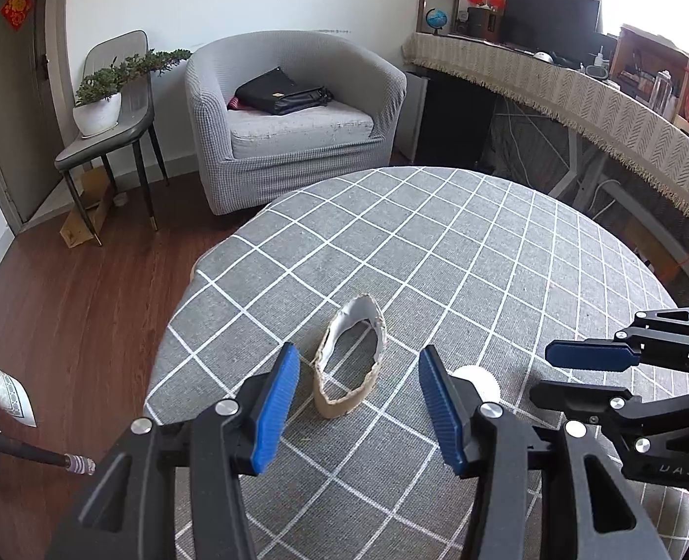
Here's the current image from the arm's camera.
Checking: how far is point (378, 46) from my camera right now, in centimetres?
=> 119.5
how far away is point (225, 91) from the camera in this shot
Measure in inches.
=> 38.2
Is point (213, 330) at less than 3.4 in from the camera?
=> no
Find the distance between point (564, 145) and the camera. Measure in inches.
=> 39.2
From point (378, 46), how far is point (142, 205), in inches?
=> 55.1
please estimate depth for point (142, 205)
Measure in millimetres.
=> 1172
